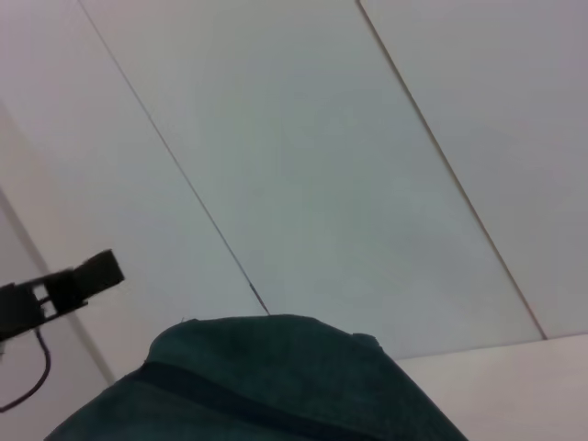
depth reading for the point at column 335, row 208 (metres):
0.61
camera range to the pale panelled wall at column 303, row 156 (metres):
0.60
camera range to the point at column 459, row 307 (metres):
0.55
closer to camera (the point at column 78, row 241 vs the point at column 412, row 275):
point at column 412, row 275
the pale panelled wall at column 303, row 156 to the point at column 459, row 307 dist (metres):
0.23
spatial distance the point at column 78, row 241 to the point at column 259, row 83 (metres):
0.72
